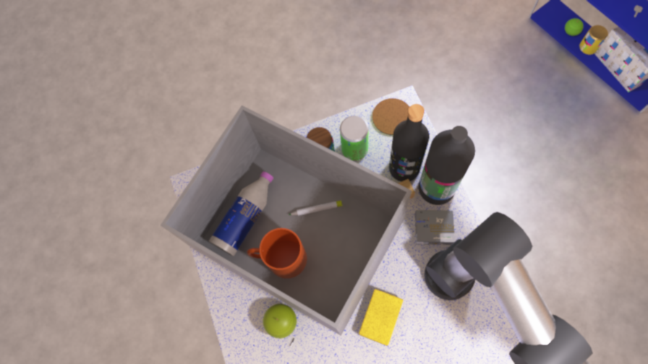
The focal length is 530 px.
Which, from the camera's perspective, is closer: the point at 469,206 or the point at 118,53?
the point at 469,206

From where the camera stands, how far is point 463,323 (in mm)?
1156

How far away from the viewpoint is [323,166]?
117.3 cm

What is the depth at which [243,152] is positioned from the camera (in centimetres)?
123.2

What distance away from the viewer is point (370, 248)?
4.009 ft

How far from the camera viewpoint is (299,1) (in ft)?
8.036

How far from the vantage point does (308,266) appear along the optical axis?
1.218m

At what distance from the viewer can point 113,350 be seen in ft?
6.497

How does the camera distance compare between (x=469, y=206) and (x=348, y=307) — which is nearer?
(x=348, y=307)

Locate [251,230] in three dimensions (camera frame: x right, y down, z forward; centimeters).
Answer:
(-17.2, 11.6, 125.5)

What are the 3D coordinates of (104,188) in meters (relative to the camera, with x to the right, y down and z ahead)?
(-0.912, 0.029, 2.202)

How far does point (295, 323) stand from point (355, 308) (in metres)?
0.137

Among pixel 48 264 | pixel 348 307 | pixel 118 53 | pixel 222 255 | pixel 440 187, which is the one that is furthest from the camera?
pixel 118 53

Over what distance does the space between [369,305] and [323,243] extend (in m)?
0.182

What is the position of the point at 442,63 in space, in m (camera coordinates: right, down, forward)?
(0.511, -0.514, 2.290)

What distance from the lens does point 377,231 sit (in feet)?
4.048

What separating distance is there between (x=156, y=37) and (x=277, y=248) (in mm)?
1600

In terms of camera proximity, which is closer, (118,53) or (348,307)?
(348,307)

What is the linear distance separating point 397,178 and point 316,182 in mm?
195

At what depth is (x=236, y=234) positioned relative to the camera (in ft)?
3.916

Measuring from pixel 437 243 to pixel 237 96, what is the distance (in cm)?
136.7

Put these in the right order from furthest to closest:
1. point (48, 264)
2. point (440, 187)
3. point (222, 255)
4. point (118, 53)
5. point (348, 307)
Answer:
point (118, 53)
point (48, 264)
point (222, 255)
point (440, 187)
point (348, 307)

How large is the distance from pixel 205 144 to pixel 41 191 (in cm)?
71.2
